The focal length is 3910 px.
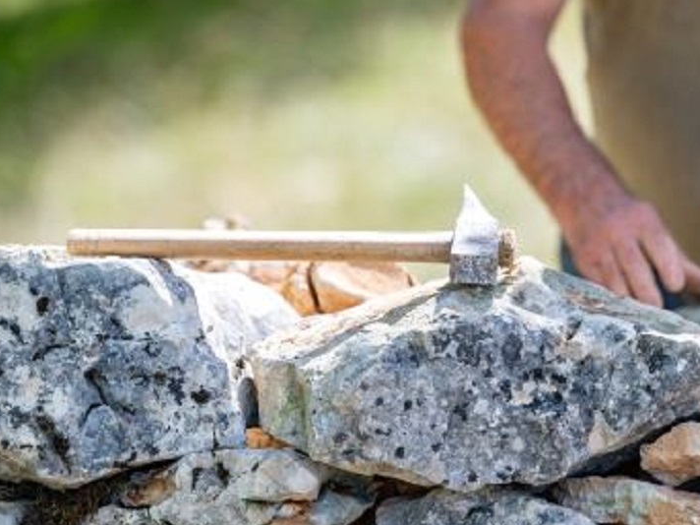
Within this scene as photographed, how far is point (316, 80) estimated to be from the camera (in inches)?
701

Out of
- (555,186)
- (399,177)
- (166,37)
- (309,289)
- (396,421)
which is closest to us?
(396,421)

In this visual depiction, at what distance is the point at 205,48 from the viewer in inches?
739

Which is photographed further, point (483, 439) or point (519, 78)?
point (519, 78)

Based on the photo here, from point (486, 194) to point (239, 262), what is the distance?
9040 mm

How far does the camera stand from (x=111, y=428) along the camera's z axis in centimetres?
445

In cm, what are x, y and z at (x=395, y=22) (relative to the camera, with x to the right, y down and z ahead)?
(22, -118, 1918)

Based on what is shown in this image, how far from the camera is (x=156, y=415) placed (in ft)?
14.7

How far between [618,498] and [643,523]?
4 cm

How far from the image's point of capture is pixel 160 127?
16.9 meters

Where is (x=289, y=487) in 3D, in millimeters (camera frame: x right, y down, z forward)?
(-68, 254, 4422)

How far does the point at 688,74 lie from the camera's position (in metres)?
6.93

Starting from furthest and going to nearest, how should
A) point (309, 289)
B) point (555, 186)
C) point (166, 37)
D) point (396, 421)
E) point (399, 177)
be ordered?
point (166, 37) > point (399, 177) > point (555, 186) > point (309, 289) > point (396, 421)

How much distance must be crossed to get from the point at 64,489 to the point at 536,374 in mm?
576

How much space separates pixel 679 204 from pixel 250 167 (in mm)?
8603

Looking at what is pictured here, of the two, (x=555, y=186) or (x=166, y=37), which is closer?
(x=555, y=186)

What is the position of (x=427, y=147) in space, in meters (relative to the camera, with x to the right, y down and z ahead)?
(0.31, -0.46, 15.78)

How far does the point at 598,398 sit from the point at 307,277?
1.10 meters

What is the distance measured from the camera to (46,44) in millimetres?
18949

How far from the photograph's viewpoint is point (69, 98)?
1773 cm

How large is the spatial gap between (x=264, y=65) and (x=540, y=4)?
36.9ft

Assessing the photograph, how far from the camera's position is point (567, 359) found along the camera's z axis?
14.5ft

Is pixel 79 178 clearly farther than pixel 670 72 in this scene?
Yes
